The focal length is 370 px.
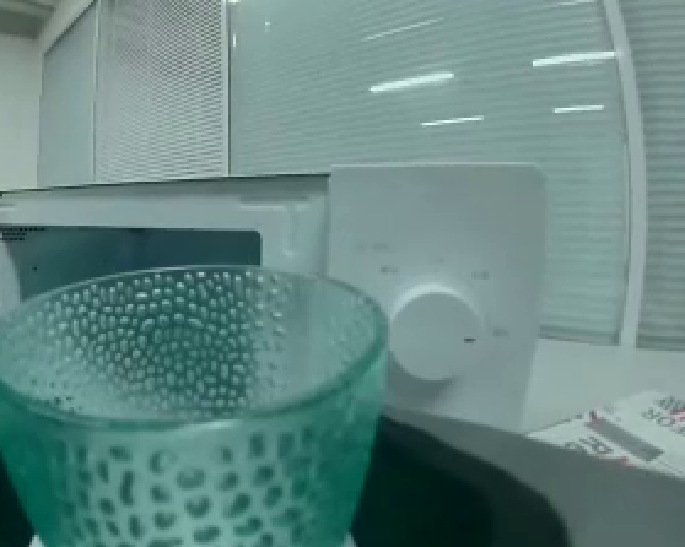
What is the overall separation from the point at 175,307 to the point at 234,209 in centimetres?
13.0

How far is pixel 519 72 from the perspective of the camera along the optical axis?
0.76 meters

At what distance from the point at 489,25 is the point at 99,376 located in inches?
38.70

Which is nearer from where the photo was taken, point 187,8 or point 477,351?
point 477,351

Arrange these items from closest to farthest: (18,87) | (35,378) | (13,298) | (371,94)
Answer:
1. (35,378)
2. (13,298)
3. (371,94)
4. (18,87)

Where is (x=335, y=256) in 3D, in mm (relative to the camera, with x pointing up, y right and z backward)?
(8, -3, -180)

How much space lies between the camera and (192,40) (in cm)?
119.1

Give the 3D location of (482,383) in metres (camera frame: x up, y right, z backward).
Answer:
(-0.048, 0.063, -0.173)

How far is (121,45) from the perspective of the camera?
4.704ft

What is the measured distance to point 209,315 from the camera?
0.316 ft

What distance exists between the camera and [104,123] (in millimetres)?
1559

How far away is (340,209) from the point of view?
0.18 meters

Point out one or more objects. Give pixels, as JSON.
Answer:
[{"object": "green dimpled glass cup", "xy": [182, 464]}]

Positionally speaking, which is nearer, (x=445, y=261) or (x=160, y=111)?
(x=445, y=261)

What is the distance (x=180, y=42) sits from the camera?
4.011 ft

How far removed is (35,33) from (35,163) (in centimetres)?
120.8

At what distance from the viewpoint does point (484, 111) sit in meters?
0.81

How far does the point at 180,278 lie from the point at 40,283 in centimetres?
35.4
